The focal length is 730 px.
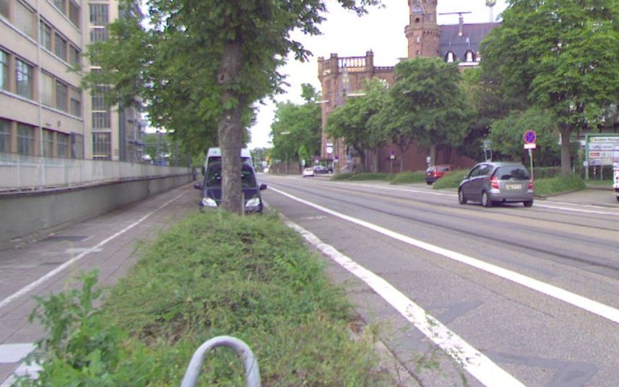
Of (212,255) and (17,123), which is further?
(17,123)

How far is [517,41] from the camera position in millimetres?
34210

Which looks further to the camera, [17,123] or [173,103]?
[17,123]

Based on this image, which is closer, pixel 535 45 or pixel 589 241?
pixel 589 241

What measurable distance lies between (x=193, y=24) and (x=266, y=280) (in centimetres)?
687

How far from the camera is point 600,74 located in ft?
104

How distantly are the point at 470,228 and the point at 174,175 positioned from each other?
159 ft

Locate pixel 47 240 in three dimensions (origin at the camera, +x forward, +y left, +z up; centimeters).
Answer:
(1530, 509, -89)

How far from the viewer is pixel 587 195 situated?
2930cm

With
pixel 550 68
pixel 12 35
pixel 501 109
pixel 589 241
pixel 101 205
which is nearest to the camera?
pixel 589 241

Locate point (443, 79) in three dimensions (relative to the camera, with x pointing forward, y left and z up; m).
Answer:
(60.21, -11.32, 9.22)

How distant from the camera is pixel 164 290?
6.82 metres

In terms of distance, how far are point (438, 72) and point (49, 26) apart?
3107 centimetres

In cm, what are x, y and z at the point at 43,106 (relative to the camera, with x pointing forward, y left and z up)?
(5742, 1945, 628)

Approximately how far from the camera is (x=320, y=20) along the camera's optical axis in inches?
934

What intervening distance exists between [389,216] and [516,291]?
12696 millimetres

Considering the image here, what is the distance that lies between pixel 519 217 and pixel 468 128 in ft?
153

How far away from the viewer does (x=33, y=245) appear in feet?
47.1

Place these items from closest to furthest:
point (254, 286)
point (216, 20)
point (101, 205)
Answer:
point (254, 286)
point (216, 20)
point (101, 205)

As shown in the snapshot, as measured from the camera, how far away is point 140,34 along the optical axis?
23083 mm

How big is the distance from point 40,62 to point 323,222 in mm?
42628

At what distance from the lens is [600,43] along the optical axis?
1224 inches

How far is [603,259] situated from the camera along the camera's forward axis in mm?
10129
